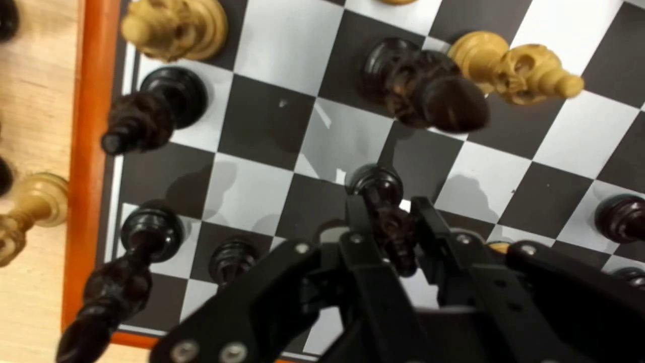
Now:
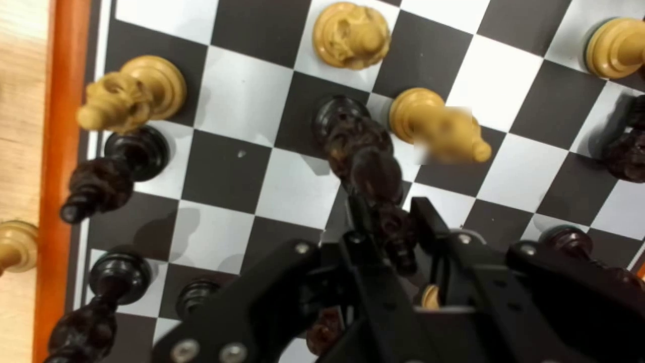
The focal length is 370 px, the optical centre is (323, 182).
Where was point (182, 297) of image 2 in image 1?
[214, 257]
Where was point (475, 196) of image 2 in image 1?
[532, 159]
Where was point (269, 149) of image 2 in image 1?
[312, 98]
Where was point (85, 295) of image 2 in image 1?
[116, 252]
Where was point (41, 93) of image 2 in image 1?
[72, 33]
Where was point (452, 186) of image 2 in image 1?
[507, 146]
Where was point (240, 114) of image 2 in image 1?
[284, 57]
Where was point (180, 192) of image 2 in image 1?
[216, 144]
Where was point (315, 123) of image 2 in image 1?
[365, 69]
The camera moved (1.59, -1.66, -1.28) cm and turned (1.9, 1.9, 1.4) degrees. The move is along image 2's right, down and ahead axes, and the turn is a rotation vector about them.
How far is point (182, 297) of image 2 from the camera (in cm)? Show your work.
Same point in image 1: (214, 257)
Lens distortion: small
With the camera's turn undone = (214, 257) rotated by (-1.9, -1.9, -1.4) degrees = (202, 274)
Parallax in y = 274 - 297 = -23 px
Pixels from centre = 274 - 182 = 92 px
Depth = (focal length * move down - pixels from centre * move ahead) / parallax = (370 * (-1.66) - 92 * (-1.28)) / (-23) = (-614.2 - (-117.76)) / (-23) = -496.44 / (-23) = 21.6 cm
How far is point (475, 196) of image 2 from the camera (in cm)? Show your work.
Same point in image 1: (532, 159)
Lens distortion: small
With the camera's turn undone = (532, 159) rotated by (-1.9, -1.9, -1.4) degrees = (515, 167)
Parallax in x = 515 - 475 = 40 px
Pixels from centre = 515 - 323 = 192 px
Depth = (focal length * move right - pixels from centre * move ahead) / parallax = (370 * 1.59 - 192 * (-1.28)) / 40 = (588.3 - (-245.76)) / 40 = 834.06 / 40 = 20.9 cm
